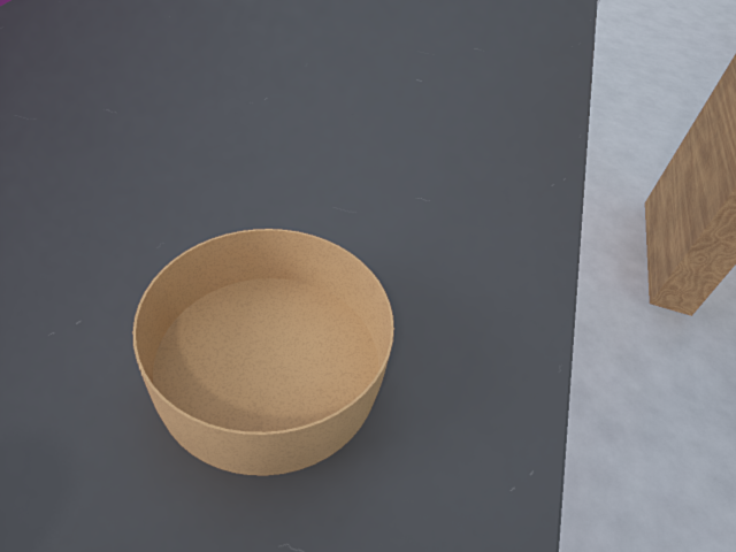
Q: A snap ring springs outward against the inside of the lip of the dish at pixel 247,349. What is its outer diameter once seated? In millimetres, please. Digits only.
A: 123
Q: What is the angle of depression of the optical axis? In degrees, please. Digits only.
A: 48
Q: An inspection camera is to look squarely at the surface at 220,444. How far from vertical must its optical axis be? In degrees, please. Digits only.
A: 89
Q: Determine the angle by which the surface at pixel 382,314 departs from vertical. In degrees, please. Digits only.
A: 1
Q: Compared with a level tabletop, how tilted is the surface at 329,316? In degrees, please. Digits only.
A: 0
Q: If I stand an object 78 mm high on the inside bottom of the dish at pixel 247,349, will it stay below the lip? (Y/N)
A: N.
